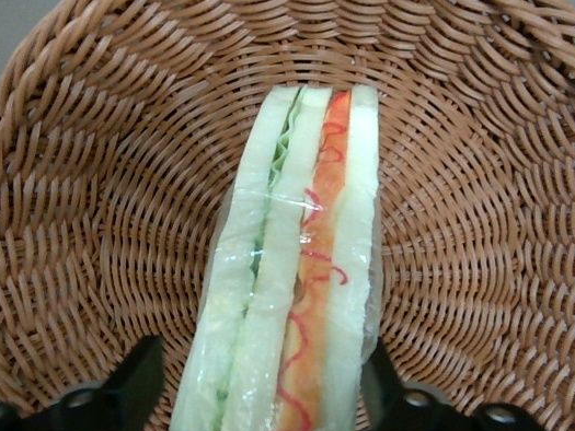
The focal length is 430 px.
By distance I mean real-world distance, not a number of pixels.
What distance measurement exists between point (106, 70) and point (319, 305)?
0.424 feet

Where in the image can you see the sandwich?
(294, 287)

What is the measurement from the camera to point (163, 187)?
209mm

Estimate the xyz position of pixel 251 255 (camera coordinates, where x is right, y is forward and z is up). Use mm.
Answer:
(-11, 134, -12)

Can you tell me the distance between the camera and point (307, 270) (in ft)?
0.430

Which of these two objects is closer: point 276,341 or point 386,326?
point 276,341

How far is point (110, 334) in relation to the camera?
22.8 cm

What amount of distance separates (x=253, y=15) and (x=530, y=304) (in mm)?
189

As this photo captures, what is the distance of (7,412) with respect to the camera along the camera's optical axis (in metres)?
0.105

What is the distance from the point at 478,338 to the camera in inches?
8.51

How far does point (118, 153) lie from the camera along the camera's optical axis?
0.209 meters

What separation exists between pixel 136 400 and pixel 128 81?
0.130 m

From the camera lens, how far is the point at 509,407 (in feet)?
0.332

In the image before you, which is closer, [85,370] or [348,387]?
[348,387]

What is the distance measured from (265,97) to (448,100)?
0.085m

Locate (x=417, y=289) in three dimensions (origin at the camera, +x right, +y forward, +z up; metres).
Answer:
(0.067, 0.215, -0.038)

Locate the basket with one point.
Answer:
[75, 219]

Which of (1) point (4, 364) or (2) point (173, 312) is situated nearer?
(1) point (4, 364)

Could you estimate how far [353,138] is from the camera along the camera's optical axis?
159 mm
